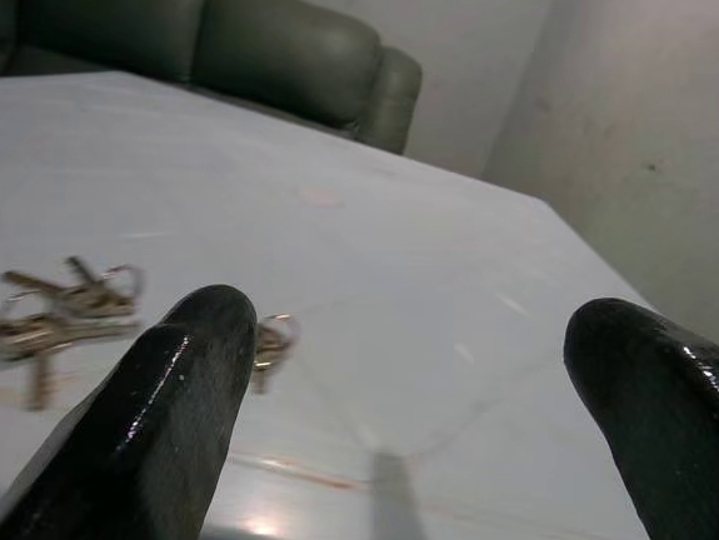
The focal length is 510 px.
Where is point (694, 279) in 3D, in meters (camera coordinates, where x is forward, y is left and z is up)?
(0.801, -0.550, -0.016)

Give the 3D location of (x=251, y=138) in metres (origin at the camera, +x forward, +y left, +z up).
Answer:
(0.686, 0.144, 0.177)

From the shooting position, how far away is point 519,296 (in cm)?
43.5

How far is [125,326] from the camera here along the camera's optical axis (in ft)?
0.789

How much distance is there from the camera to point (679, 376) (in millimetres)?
68

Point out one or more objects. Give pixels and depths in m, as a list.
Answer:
- keys (55, 319): 0.232 m

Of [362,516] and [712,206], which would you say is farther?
[712,206]

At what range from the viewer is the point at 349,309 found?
32.3cm

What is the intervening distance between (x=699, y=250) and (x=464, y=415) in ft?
2.476

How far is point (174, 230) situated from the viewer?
354 mm

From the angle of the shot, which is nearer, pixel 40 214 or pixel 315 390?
pixel 315 390

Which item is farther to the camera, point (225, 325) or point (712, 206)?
point (712, 206)

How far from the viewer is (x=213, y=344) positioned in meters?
0.078

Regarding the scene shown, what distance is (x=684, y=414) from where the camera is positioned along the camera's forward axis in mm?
66

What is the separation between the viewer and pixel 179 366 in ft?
0.227

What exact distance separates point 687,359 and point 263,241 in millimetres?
336

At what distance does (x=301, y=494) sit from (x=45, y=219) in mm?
241

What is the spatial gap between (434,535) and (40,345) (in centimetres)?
17.8
